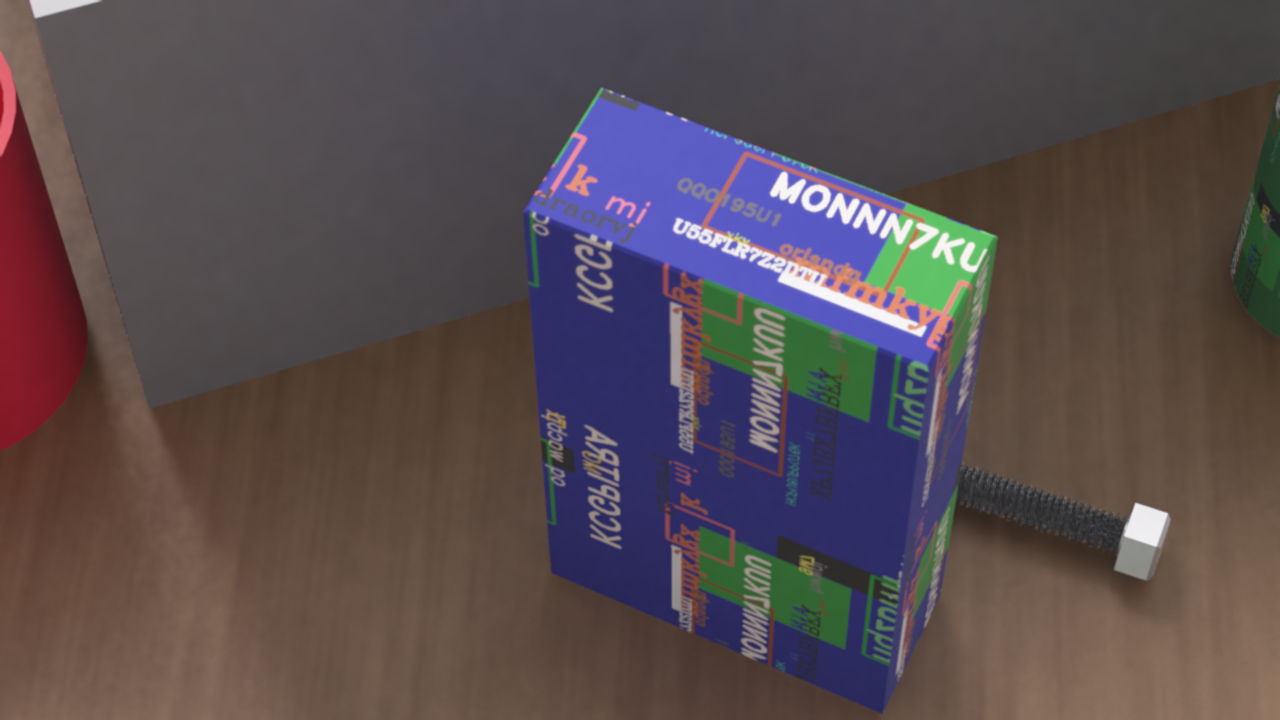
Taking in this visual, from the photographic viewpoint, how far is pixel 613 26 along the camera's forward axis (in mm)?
736

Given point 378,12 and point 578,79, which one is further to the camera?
point 578,79

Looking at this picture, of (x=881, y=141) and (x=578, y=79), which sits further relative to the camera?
(x=881, y=141)

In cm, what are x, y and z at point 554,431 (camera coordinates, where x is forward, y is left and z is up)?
(70.8, 2.1, -1.8)

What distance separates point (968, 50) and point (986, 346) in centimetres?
8.4

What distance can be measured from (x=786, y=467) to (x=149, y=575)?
0.200 m

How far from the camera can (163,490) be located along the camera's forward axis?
0.789 meters

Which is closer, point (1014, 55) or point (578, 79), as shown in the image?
point (578, 79)

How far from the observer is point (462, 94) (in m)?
0.738

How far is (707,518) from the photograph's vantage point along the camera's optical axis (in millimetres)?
708

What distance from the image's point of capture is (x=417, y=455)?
0.794 m

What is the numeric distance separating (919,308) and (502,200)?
0.632ft

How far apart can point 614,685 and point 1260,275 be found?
0.215 metres

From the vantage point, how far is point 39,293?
0.767 m

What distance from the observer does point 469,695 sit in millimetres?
754

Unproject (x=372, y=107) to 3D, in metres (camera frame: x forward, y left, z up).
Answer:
(0.729, 0.068, 0.065)

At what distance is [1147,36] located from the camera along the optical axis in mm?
822

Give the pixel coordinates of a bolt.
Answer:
[1057,515]
